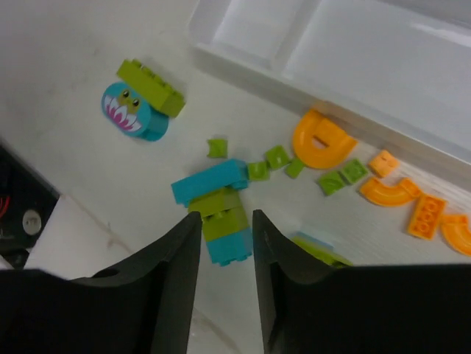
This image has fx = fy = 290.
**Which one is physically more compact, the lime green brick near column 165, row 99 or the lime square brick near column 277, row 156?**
The lime square brick

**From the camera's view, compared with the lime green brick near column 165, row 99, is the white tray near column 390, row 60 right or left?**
Right

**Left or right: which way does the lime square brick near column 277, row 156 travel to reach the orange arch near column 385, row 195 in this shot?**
Right

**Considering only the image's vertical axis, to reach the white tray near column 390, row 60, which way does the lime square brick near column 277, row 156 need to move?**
Up

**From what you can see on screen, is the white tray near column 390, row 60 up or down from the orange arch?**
Up

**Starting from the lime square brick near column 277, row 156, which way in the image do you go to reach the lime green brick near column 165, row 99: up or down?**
Up

